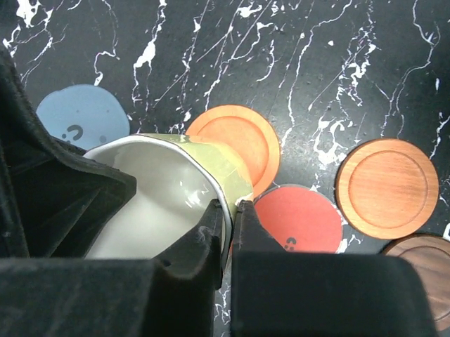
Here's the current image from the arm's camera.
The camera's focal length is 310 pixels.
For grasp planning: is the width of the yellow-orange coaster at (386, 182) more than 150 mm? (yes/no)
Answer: No.
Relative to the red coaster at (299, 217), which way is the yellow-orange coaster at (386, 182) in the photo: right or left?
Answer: right
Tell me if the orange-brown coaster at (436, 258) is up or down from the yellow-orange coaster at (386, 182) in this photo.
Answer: down
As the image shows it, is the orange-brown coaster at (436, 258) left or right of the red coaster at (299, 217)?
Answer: right
